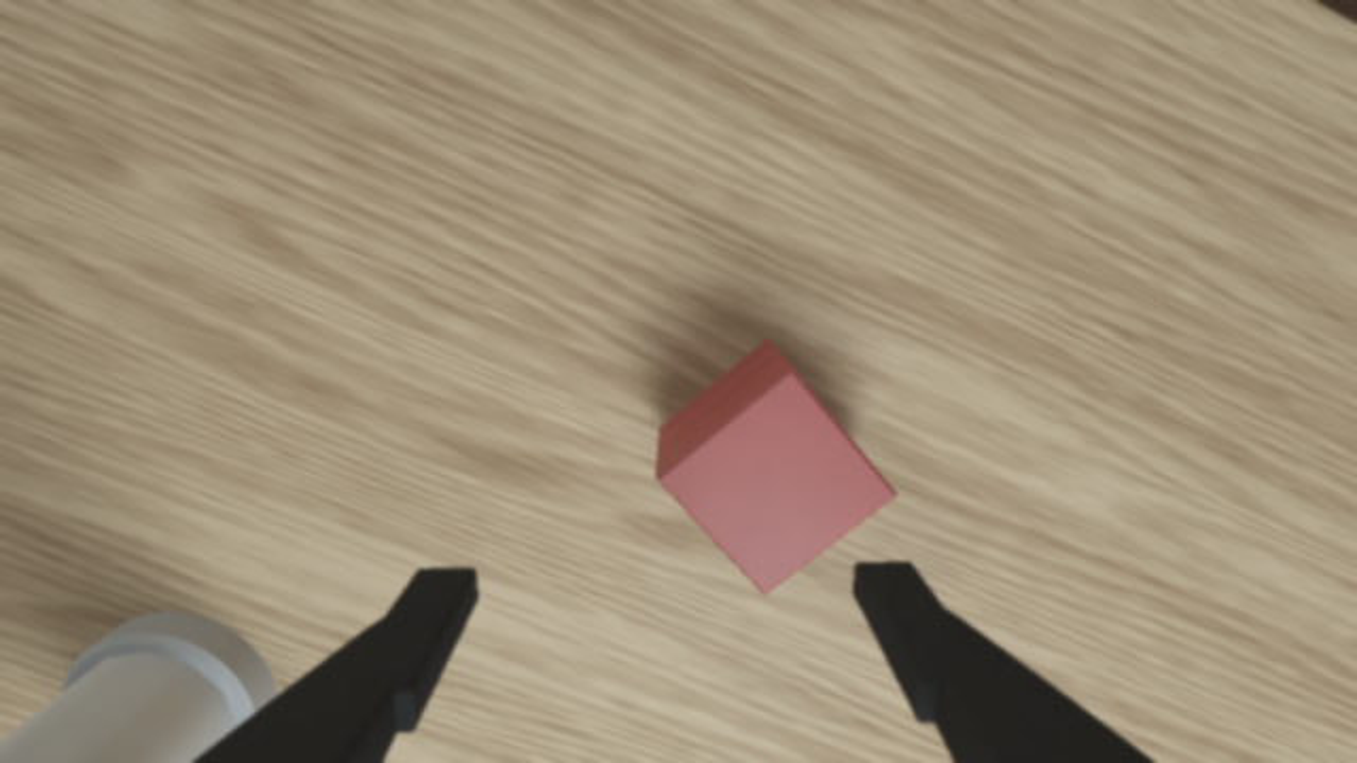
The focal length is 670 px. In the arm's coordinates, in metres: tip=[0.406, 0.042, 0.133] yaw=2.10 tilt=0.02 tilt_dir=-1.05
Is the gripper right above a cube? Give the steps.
Cube: pixel (766, 469)
Spot straight below the gripper: (671, 367)
Offset right in the picture ~ 0.034 m
Offset up in the picture ~ -0.023 m
Picture right, in the arm's axes = (cos(yaw), sin(yaw)) = (cos(2.10), sin(2.10)) = (-0.505, 0.863)
Picture up, in the arm's axes = (-sin(yaw), cos(yaw)) = (-0.863, -0.505)
Move = offset right * picture right + offset up * picture up = 0.034 * (-0.505, 0.863) + (-0.023) * (-0.863, -0.505) = (0.003, 0.041) m
Goal = tip + move = (0.406, 0.042) + (0.003, 0.041) = (0.409, 0.083) m
Distance to move = sqrt(0.003**2 + 0.041**2) = 0.041 m
Lined up (within 0.02 m)? 0.041 >= 0.02, so no
